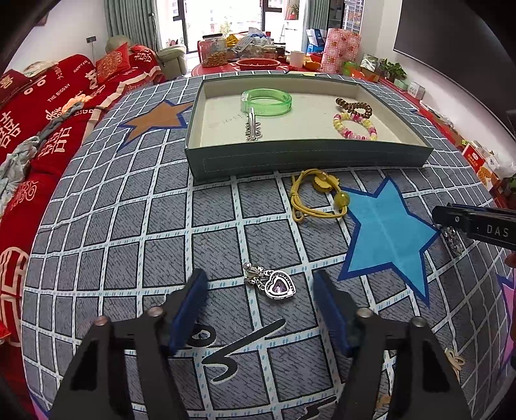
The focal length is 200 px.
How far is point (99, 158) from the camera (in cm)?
20.1
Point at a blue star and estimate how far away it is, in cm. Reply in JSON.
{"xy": [387, 233], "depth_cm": 14.2}
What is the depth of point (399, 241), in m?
0.14
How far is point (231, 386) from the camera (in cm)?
8.5
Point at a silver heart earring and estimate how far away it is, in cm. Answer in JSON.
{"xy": [272, 282], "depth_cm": 11.9}
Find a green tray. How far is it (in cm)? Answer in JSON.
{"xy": [310, 157], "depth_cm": 16.6}
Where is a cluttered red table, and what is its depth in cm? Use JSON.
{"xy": [258, 61], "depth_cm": 67.7}
